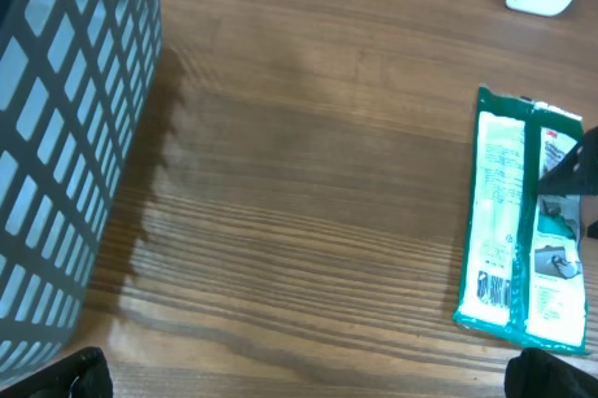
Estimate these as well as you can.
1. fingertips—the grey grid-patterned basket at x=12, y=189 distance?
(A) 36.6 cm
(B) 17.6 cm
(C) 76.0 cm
(B)
